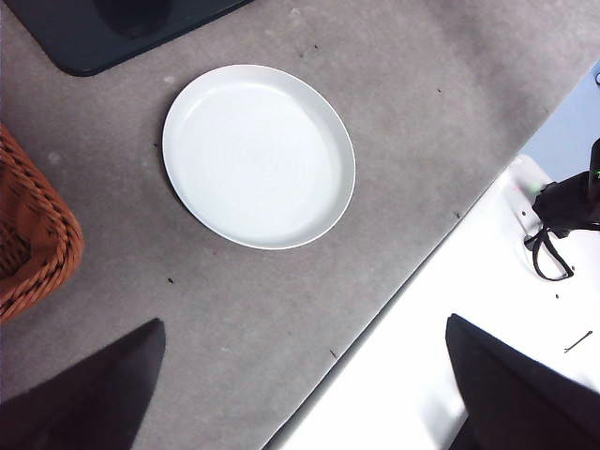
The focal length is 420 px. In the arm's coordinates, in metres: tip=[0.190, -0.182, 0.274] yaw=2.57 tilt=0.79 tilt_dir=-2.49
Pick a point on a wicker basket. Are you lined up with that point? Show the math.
Wicker basket: pixel (40, 232)
Going straight down, the gripper lands at: (210, 370)
Offset right in the picture ≈ -0.127 m
Offset up in the picture ≈ 0.087 m
Picture right, in the arm's axes = (cos(yaw), sin(yaw)) = (cos(2.57), sin(2.57)) = (-0.841, 0.541)
Picture up, in the arm's axes = (-sin(yaw), cos(yaw)) = (-0.541, -0.841)
Move = offset right * picture right + offset up * picture up = -0.127 * (-0.841, 0.541) + 0.087 * (-0.541, -0.841) = (0.060, -0.142) m
New position = tip + move = (0.190, -0.182) + (0.060, -0.142) = (0.250, -0.324) m
Distance to move = sqrt(0.060^2 + (-0.142)^2) = 0.154 m
Lined up (within 0.02 m)? 0.154 >= 0.02, so no
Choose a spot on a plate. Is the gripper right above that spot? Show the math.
Plate: pixel (259, 154)
Going straight down, the gripper lands at: (210, 370)
Offset right in the picture ≈ 0.029 m
Offset up in the picture ≈ 0.198 m
Picture right, in the arm's axes = (cos(yaw), sin(yaw)) = (cos(2.57), sin(2.57)) = (-0.841, 0.541)
Picture up, in the arm's axes = (-sin(yaw), cos(yaw)) = (-0.541, -0.841)
Move = offset right * picture right + offset up * picture up = 0.029 * (-0.841, 0.541) + 0.198 * (-0.541, -0.841) = (-0.132, -0.151) m
New position = tip + move = (0.190, -0.182) + (-0.132, -0.151) = (0.058, -0.333) m
Distance to move = sqrt((-0.132)^2 + (-0.151)^2) = 0.201 m
Lined up (within 0.02 m)? 0.201 >= 0.02, so no
